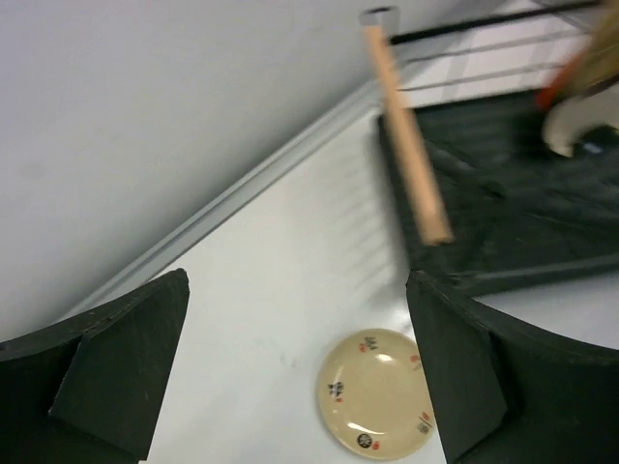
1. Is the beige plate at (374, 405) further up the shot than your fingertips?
no
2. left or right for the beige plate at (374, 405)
right
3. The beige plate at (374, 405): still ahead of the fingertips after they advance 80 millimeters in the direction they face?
no
